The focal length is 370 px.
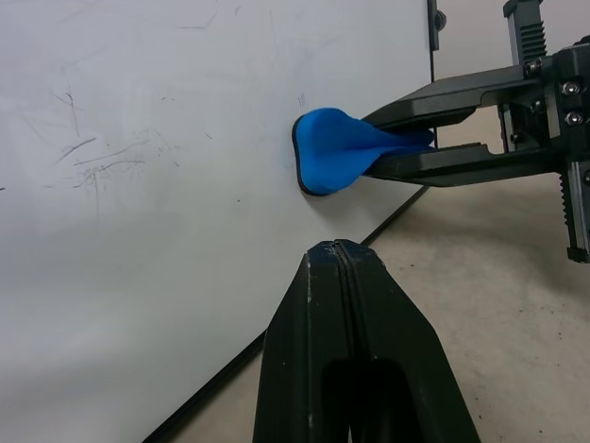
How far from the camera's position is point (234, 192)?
129 millimetres

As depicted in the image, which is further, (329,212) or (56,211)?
(329,212)

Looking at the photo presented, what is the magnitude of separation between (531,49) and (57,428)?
0.207m

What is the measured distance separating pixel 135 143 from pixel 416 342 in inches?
3.41

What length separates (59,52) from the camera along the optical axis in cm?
8.7

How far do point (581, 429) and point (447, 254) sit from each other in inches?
3.85

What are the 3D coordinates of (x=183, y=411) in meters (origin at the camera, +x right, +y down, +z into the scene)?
(-0.037, 0.063, 0.122)

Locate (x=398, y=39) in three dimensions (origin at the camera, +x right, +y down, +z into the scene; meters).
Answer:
(0.059, -0.104, 0.210)

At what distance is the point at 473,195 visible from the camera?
25.6 cm

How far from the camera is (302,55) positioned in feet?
0.492

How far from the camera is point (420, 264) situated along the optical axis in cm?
19.5

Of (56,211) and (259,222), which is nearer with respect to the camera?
(56,211)

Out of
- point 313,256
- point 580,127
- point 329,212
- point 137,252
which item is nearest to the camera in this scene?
point 313,256

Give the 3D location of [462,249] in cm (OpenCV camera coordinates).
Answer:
(9.2, 1.6, 20.4)

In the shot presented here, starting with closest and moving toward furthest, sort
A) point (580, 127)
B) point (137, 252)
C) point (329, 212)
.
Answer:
point (137, 252), point (580, 127), point (329, 212)

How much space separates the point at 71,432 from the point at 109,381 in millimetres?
14

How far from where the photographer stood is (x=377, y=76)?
0.639 ft

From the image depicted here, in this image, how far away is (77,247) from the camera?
0.093 m

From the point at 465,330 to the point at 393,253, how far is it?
0.197ft

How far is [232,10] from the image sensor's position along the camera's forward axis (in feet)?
0.401

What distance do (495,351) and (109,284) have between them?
140mm

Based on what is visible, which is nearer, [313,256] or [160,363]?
[313,256]

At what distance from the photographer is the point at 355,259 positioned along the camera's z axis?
3.13 inches
